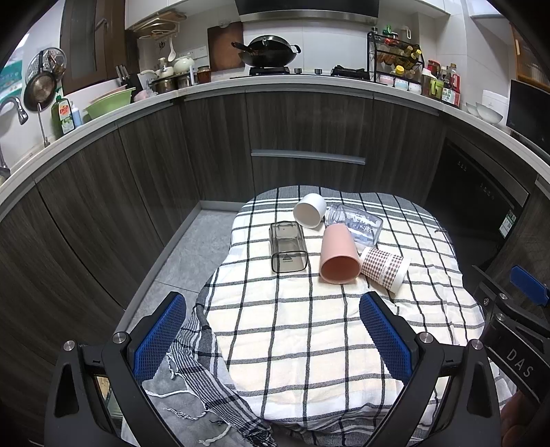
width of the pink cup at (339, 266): 6.7 centimeters
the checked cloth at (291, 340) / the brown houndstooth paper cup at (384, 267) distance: 20.3 centimeters
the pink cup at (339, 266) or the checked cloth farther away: the pink cup
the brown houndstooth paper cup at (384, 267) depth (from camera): 33.4 centimeters
